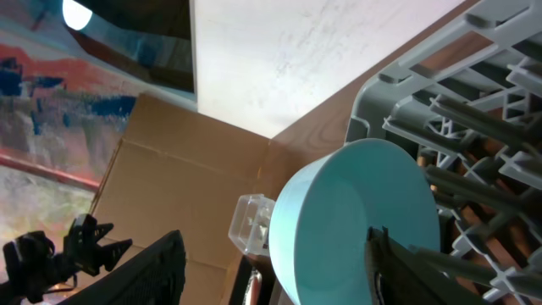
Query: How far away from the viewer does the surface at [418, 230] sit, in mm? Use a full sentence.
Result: The camera is separated from the surface at [418, 230] by 154 millimeters.
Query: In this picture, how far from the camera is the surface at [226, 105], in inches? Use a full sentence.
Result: From the lens, the surface at [226, 105] is about 40.3 inches away.
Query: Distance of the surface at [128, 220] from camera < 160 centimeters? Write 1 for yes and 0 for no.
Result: 1
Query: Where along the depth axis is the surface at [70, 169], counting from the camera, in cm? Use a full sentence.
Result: The surface at [70, 169] is at a depth of 108.2 centimeters.
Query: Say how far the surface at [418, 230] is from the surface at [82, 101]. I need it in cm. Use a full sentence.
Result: Measured point to point, the surface at [418, 230] and the surface at [82, 101] are 131.4 centimeters apart.
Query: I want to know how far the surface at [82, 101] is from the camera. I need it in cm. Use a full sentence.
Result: The surface at [82, 101] has a depth from the camera of 112.4 centimeters.
